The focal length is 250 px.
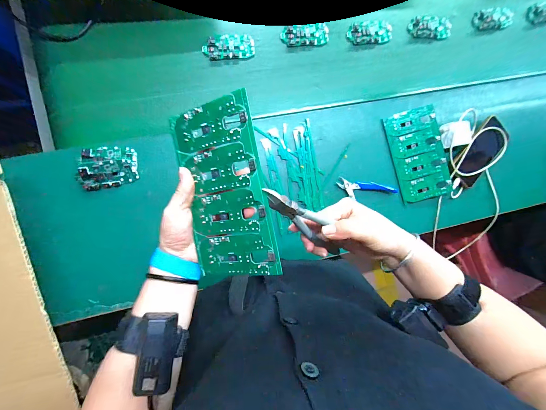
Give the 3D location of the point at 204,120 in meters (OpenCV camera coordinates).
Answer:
(-0.074, -0.091, 0.272)

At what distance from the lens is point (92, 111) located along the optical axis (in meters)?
0.450

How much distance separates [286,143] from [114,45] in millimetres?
363

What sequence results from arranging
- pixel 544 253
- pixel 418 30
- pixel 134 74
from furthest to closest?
pixel 544 253 → pixel 418 30 → pixel 134 74

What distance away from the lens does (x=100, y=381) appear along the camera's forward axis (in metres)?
0.250

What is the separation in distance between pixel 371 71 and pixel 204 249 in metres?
0.496

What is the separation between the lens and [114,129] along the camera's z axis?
45.5cm

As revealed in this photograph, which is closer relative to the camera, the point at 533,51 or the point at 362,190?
the point at 362,190

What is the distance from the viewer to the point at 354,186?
51.5cm

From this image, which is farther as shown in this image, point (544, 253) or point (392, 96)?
point (544, 253)

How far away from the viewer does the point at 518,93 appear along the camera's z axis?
57.8 cm

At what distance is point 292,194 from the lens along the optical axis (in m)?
0.501

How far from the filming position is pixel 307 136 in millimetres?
501

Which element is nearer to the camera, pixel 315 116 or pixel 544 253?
pixel 315 116

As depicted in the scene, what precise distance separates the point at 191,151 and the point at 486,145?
60.2 centimetres

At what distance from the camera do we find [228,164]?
26.7cm

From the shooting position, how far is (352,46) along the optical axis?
0.517m

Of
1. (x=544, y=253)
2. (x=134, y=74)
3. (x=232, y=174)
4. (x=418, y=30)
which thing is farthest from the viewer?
(x=544, y=253)

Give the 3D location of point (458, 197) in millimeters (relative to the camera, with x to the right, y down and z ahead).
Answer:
(409, -17, 556)

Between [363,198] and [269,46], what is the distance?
0.355 m

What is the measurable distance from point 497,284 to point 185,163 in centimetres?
113.6

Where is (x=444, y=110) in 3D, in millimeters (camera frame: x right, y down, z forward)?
(377, -206, 552)
